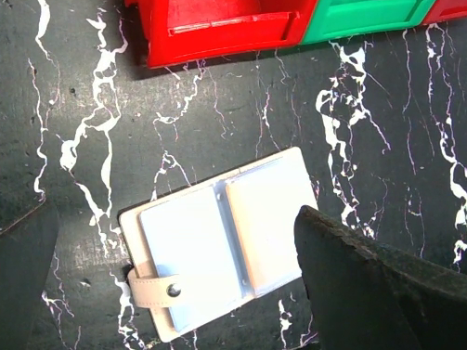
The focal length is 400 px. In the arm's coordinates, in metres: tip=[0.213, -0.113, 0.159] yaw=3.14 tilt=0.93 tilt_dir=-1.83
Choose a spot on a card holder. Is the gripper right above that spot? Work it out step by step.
Card holder: pixel (210, 235)
Going straight down, the gripper lands at: (109, 189)
Gap right in the picture ~ 0.074 m
Gap up in the picture ~ -0.036 m
Picture right, in the arm's axes = (cos(yaw), sin(yaw)) = (cos(3.14), sin(3.14)) = (-1.000, 0.002)
Picture up, in the arm's axes = (-sin(yaw), cos(yaw)) = (-0.002, -1.000)
Move = gap right * picture right + gap up * picture up = 0.074 * (-1.000, 0.002) + (-0.036) * (-0.002, -1.000) = (-0.074, 0.036) m
Target = tip + move = (0.213, -0.113) + (-0.074, 0.036) = (0.139, -0.077) m
Length of the move = sqrt((-0.074)**2 + 0.036**2) = 0.082 m
Lined up (within 0.02 m)? 0.082 >= 0.02, so no
